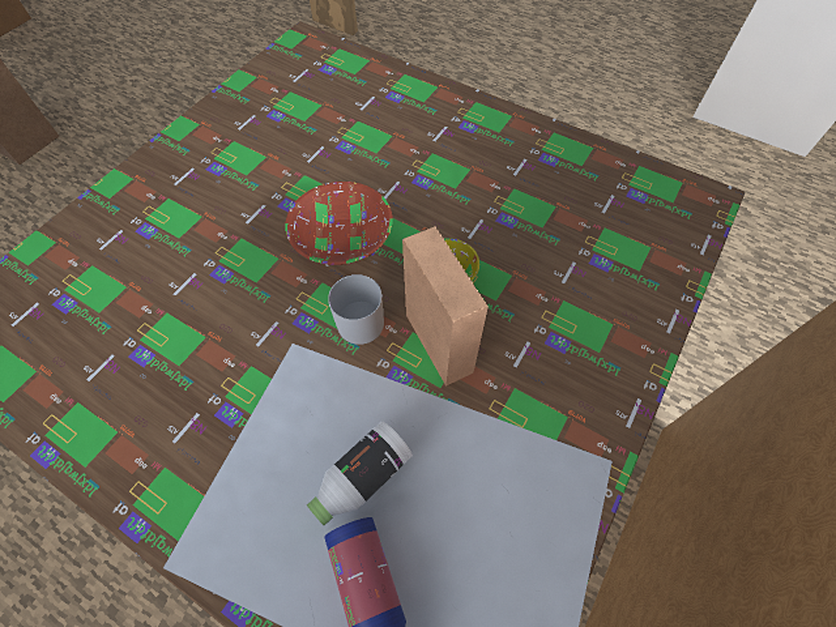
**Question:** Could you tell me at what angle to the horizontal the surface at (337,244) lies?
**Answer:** about 0 deg

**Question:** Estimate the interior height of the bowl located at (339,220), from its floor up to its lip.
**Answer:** about 38mm

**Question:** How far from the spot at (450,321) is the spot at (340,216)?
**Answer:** about 359mm

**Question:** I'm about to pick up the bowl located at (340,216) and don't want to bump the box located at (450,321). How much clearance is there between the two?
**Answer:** about 93mm

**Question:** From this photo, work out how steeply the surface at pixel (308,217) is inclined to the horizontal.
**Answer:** about 41 deg

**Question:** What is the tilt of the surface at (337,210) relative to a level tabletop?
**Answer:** about 37 deg

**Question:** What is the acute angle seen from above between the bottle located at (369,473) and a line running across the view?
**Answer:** about 44 deg

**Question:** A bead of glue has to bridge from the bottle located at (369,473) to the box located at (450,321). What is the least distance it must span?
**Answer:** about 99mm

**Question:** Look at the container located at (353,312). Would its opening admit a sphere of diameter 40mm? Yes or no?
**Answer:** yes

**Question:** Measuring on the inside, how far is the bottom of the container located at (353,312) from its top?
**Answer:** about 63mm

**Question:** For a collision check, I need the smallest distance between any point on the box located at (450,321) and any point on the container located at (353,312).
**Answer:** about 31mm

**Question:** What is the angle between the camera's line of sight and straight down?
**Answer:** about 30 deg

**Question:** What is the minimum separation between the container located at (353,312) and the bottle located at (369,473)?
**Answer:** about 123mm

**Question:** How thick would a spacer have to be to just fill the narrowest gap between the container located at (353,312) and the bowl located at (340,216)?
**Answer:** about 43mm

